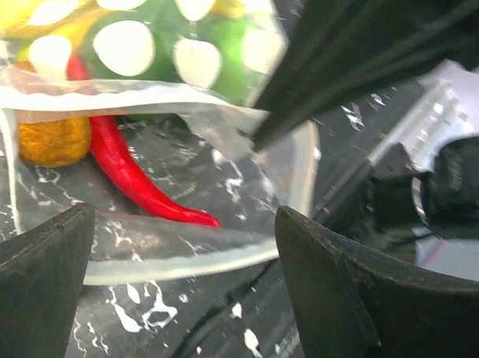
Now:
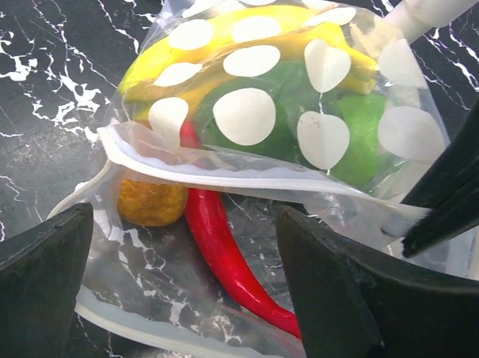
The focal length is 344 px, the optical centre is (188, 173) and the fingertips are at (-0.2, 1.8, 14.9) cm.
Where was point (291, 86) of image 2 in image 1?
[164, 16]
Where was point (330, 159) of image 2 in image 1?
[206, 80]
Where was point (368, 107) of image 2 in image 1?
[236, 31]
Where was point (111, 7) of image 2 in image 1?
out of view
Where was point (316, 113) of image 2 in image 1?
[189, 40]
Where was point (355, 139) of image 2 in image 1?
[229, 60]
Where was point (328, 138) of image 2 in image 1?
[202, 62]
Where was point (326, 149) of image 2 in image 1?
[202, 72]
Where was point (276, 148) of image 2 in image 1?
[158, 75]
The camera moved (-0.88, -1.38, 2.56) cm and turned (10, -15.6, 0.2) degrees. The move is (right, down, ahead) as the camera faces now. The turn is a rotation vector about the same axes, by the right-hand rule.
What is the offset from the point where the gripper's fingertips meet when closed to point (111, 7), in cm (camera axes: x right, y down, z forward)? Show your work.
In image 1: out of view, so can't triangulate
Depth ≈ 29.6 cm
Right of the camera = (x - centre x) × depth / focal length = (111 - 188) × 29.6 / 344 = -6.6 cm
Down from the camera = (y - centre y) × depth / focal length = (7 - 173) × 29.6 / 344 = -14.3 cm
From the fingertips = (right, down, depth) - fingertips = (-6.6, -14.3, 29.6) - (-0.2, 1.8, 14.9) = (-6.4, -16.1, 14.7) cm
If I closed now, would that point be between the fingertips? no
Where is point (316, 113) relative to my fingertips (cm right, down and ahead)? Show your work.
In image 1: (189, 40)
Lens distortion: small
With the camera's turn undone = (189, 40) rotated by (-10, 15.6, -0.2) degrees = (282, 102)
Disparity in x = 282 - 316 = -34 px
Pixels from centre = 282 - 188 = 94 px
Depth = (focal length × move right - pixels from centre × move ahead) / disparity = (344 × (-0.88) - 94 × 2.56) / (-34) = (-302.72 - 240.64) / (-34) = -543.36 / (-34) = 16.0 cm
Right of the camera = (x - centre x) × depth / focal length = (316 - 188) × 16.0 / 344 = 6.0 cm
Down from the camera = (y - centre y) × depth / focal length = (113 - 173) × 16.0 / 344 = -2.8 cm
From the fingertips = (right, down, depth) - fingertips = (6.0, -2.8, 16.0) - (-0.2, 1.8, 14.9) = (6.2, -4.6, 1.1) cm
If I closed now, would that point be between the fingertips? no
